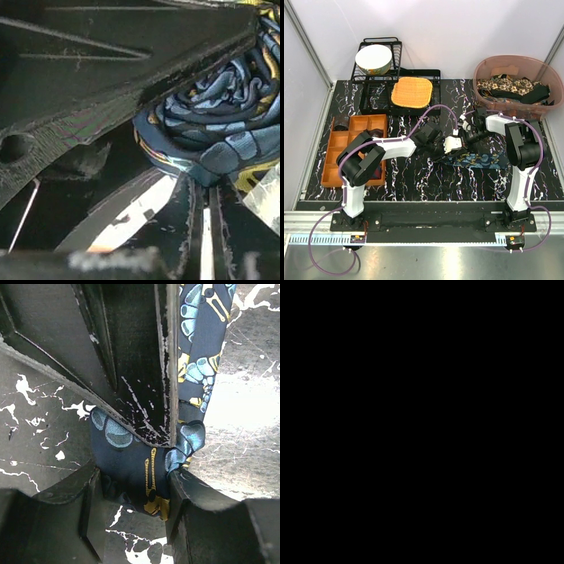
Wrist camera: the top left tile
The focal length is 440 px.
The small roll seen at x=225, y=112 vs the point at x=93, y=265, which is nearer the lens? The point at x=93, y=265
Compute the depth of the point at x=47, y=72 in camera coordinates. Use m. 0.140m
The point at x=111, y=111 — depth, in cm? 12.8cm
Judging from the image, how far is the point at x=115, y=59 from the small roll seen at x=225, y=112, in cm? 3.8cm
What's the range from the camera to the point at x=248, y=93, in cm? 13.0cm
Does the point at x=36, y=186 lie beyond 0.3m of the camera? No
